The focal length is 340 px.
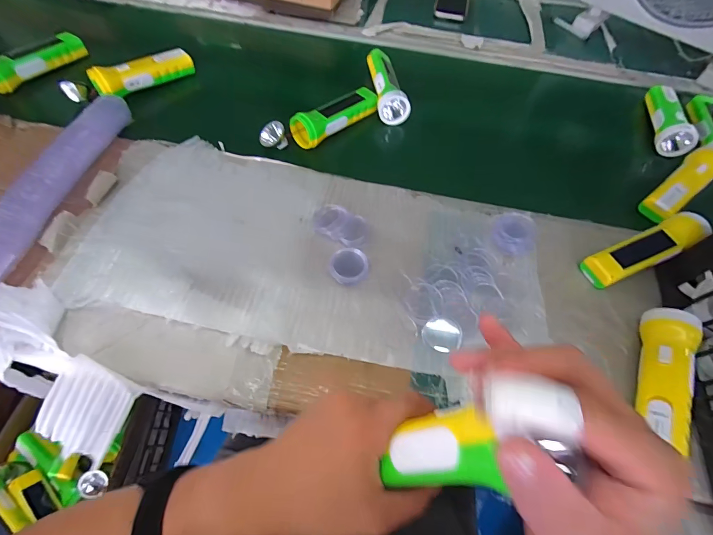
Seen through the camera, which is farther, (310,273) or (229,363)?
(310,273)

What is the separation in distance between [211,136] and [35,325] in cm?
84.0

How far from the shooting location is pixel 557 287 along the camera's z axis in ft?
1.471

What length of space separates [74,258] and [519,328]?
1.802 ft

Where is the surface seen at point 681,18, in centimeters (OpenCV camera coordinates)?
(64.1, -49.0, 67.8)

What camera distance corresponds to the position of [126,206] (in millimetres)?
464

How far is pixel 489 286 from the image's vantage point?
42.9cm

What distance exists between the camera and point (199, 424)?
36.0 centimetres

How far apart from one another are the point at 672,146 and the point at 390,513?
2.386ft

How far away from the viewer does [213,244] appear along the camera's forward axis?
44.3 cm

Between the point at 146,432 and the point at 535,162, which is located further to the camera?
the point at 535,162

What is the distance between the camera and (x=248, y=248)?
0.444m

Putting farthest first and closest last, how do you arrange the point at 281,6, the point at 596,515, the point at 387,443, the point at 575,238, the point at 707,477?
the point at 281,6, the point at 575,238, the point at 707,477, the point at 387,443, the point at 596,515

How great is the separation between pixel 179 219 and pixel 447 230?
362 millimetres

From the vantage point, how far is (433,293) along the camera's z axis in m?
0.428

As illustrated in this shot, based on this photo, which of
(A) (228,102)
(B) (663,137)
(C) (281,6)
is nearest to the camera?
(B) (663,137)

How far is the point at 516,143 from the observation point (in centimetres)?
113.8

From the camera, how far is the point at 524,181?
1141mm

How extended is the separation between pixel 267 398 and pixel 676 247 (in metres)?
0.541

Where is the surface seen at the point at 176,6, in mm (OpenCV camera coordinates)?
(-390, -566, 745)

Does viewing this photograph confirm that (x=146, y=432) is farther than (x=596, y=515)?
Yes

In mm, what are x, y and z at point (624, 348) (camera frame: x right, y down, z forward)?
(319, 97, 409)

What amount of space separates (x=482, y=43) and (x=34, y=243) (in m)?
0.842
